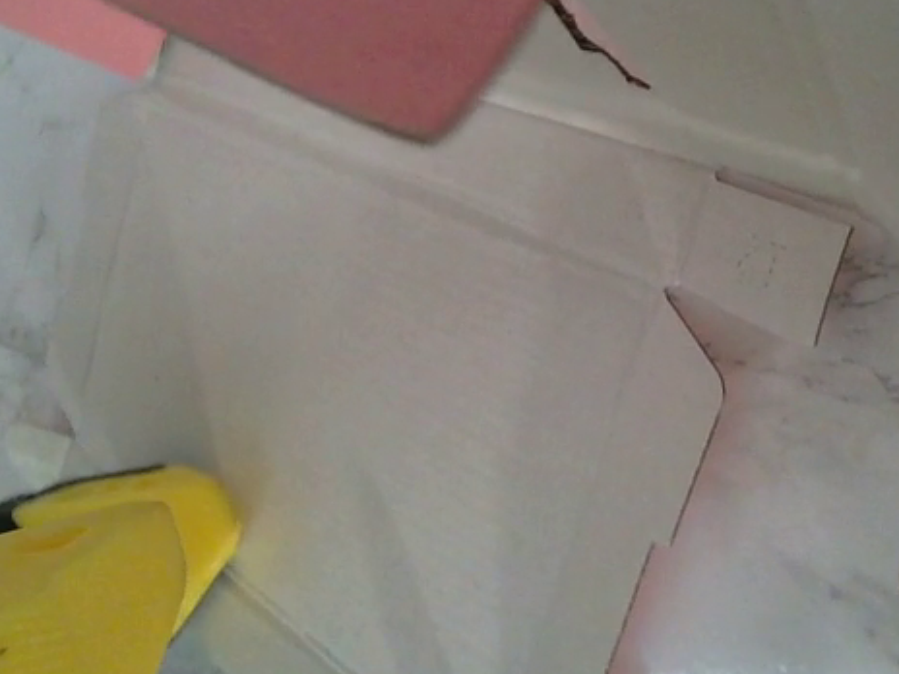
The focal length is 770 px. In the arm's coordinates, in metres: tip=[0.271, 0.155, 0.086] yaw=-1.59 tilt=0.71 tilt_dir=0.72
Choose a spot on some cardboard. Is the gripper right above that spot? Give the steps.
Cardboard: at (436, 372)
Where the gripper would land: (725, 451)
Gap right in the picture ≈ -0.073 m
Gap up in the picture ≈ 0.013 m
Picture right, in the arm's axes = (cos(yaw), sin(yaw)) = (cos(-1.59), sin(-1.59)) = (-0.019, -1.000)
Picture up, in the arm's axes = (-sin(yaw), cos(yaw)) = (1.000, -0.019)
Move = gap right × picture right + gap up × picture up = -0.073 × (-0.019, -1.000) + 0.013 × (1.000, -0.019) = (0.014, 0.073) m
Target = tip + move = (0.271, 0.155) + (0.014, 0.073) = (0.285, 0.228) m
Length of the move = √(0.014² + 0.073²) = 0.074 m
Lined up (within 0.02 m)? 0.074 ≥ 0.02, so no
